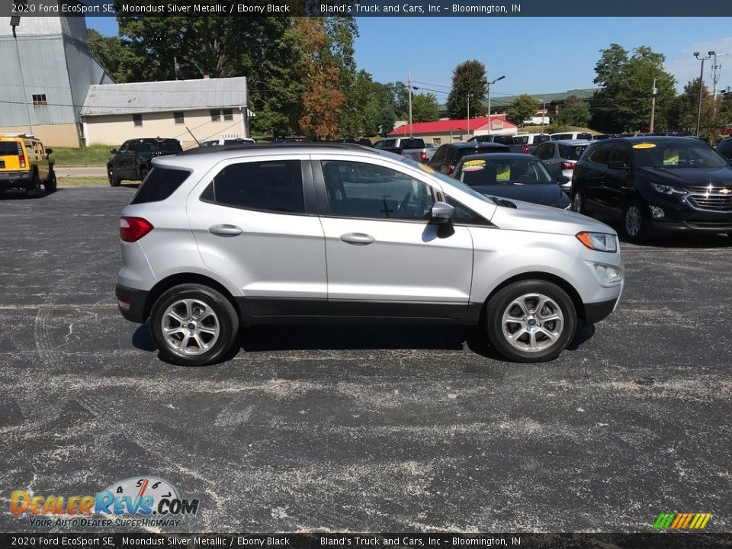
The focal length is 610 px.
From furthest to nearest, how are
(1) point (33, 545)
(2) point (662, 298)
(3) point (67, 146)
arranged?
(3) point (67, 146) > (2) point (662, 298) > (1) point (33, 545)

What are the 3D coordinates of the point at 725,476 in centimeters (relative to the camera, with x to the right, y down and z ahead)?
(200, 112, 339)

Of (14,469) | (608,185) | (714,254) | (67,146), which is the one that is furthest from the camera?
(67,146)

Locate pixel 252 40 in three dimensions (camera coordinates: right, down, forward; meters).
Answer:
(-10.16, -20.97, 54.75)

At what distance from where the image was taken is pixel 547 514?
3.10 meters

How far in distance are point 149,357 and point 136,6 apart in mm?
54556

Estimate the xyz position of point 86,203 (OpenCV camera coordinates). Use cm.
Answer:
(-804, -203, 1755)

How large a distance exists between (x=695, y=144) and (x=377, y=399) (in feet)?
29.6

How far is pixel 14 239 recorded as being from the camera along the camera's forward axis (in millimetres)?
11562

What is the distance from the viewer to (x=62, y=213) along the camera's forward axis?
15344 mm

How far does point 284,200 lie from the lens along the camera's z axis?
4953 mm

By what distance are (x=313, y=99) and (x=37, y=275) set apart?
49.6 m

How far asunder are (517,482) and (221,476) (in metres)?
1.66

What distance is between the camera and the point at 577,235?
4961mm

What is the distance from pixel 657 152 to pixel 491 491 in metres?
8.99

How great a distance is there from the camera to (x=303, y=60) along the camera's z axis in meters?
54.0

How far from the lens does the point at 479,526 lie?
3.02 m

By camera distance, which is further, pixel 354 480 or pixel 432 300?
pixel 432 300

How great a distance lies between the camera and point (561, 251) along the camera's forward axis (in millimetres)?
4891

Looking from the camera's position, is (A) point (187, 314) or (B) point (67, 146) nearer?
(A) point (187, 314)

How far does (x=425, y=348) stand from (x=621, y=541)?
2.71 m

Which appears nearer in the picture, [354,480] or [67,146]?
[354,480]

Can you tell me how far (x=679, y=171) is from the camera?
9953mm
